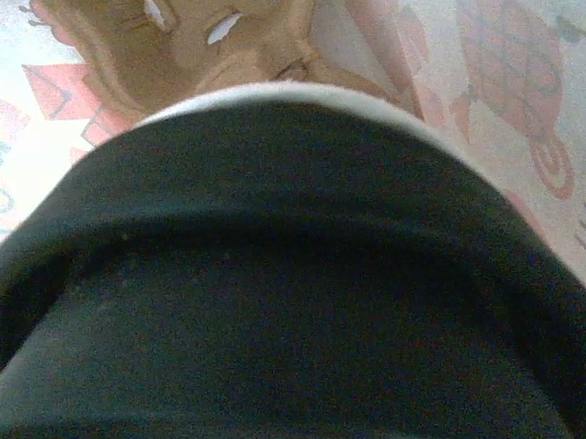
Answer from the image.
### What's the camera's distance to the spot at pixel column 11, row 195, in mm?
252 mm

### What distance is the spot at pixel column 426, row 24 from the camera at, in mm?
208 mm

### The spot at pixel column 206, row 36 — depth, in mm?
214 mm

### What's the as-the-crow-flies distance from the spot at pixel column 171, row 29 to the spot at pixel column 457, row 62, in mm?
140 mm

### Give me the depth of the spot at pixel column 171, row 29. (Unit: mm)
213 mm

